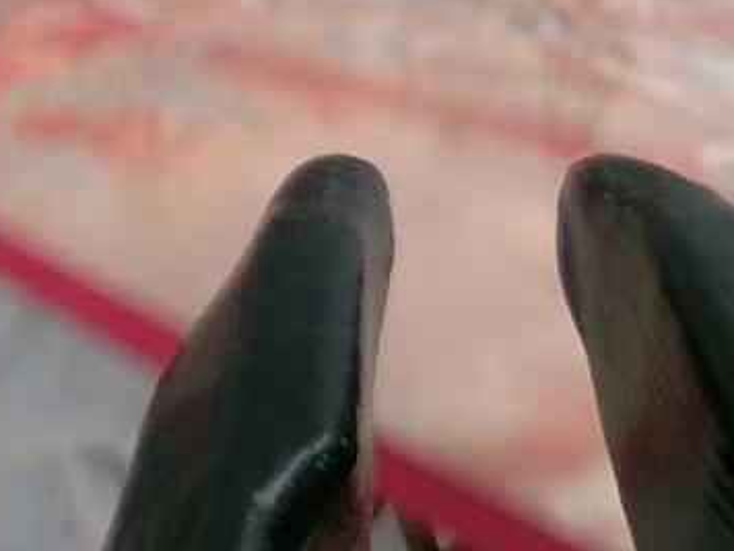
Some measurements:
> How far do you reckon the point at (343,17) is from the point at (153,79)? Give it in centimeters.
The actual distance between the point at (343,17) and the point at (153,79) is close to 9.7 centimeters.
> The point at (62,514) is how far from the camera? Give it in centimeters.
From where the picture was taken, the point at (62,514) is about 97.1 centimeters away.
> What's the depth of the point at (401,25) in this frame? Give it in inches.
From the lens, the point at (401,25) is about 12.6 inches away.
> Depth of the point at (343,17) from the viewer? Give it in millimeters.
The distance between the lens and the point at (343,17) is 320 millimeters.
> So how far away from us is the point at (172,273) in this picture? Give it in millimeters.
From the viewpoint of this photo, the point at (172,273) is 175 millimeters away.
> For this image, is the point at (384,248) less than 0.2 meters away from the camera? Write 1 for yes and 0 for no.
1
